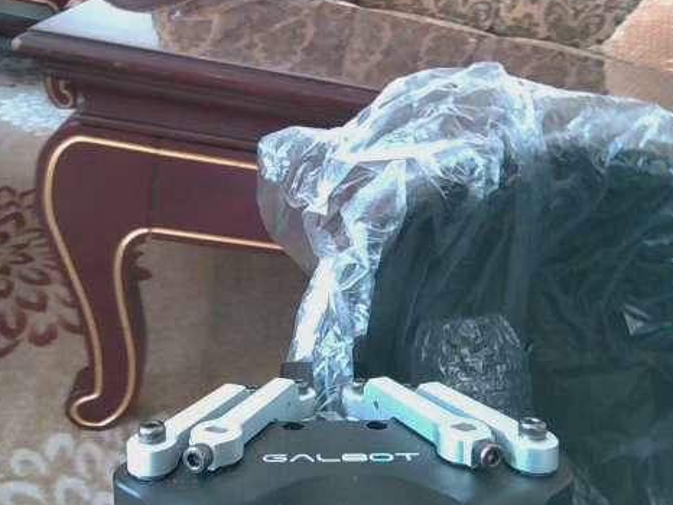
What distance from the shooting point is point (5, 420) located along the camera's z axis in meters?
0.68

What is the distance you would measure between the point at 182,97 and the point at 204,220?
0.14 m

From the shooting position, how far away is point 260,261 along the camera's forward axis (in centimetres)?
115.1

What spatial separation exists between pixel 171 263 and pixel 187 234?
1.691 ft

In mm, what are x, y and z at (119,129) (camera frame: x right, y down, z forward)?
(-206, -117, 518)

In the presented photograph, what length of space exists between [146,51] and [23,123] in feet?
4.10

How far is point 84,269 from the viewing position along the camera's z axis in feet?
1.93

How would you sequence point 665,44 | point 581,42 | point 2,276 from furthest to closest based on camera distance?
point 581,42 → point 665,44 → point 2,276

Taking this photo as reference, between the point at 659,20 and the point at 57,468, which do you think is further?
the point at 659,20

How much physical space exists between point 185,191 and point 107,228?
0.09 m

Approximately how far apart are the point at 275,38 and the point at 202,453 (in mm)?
605

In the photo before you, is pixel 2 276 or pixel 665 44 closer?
pixel 2 276

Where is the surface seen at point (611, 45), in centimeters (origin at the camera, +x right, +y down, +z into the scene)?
(100.2, -76.0, 213.0)

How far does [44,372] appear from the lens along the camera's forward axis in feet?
2.51

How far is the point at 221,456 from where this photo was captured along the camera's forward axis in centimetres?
14.2

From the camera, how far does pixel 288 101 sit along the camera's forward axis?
0.50 metres

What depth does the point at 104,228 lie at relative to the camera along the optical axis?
0.57m

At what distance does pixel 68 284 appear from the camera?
1.964 feet

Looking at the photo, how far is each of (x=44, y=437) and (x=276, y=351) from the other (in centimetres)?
36.7

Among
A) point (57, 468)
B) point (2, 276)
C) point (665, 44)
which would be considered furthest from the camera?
point (665, 44)

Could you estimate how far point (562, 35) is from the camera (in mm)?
2165

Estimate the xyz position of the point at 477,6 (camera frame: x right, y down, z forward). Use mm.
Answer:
(514, -909, 2108)

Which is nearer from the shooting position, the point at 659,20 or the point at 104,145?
the point at 104,145
